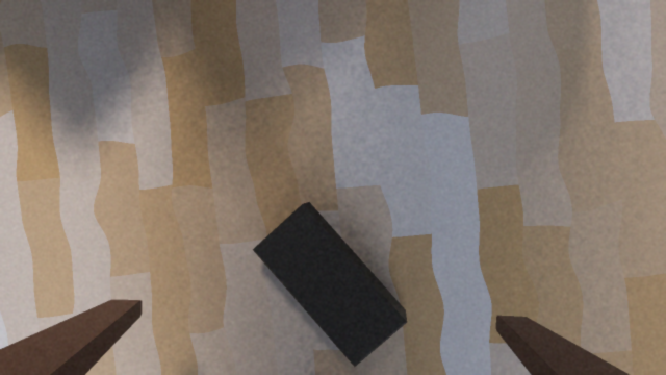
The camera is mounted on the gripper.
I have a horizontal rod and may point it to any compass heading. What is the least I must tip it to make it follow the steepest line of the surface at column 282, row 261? 0°
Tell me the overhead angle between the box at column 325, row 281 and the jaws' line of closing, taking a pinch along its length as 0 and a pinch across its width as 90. 45°
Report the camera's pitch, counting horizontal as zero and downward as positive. 83°
